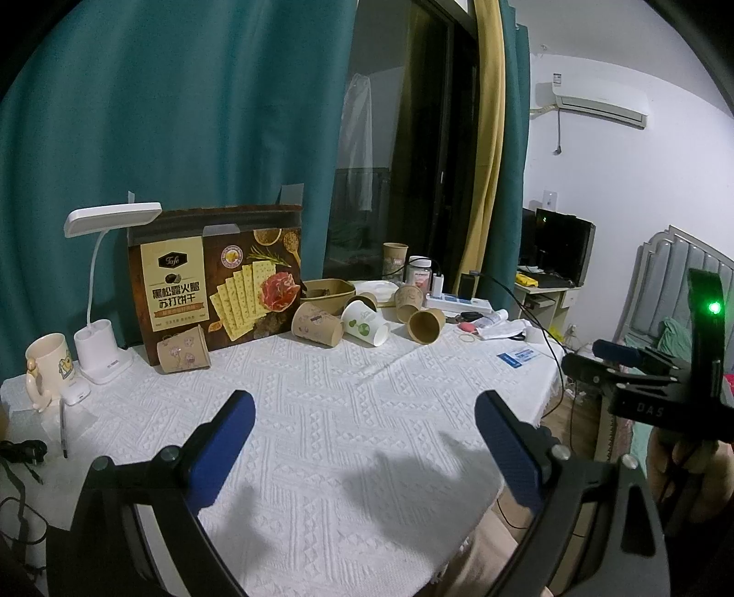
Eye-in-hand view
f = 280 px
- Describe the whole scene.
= A table covered with a textured white cloth stands by a window with teal and yellow curtains, holding a white desk lamp, a mug, a printed box and several paper cups, some tipped over. Behind it to the right are a dark monitor on a desk, a wall-mounted air conditioner and a bed headboard. Two dark gripper jaws reach in from the bottom, and a hand at the right holds another black device with a green light.
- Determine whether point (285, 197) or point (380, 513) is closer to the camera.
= point (380, 513)
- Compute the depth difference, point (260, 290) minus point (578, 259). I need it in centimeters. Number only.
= -95.8
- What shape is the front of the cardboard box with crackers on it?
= Roughly rectangular
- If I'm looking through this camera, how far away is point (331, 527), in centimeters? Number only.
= 21.4
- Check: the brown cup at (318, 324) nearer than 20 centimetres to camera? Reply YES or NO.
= NO.
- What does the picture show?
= A table with a white cloth holds paper cups, a lamp, a mug and a printed cardboard box in a room with teal curtains, with gripper jaws in the foreground.
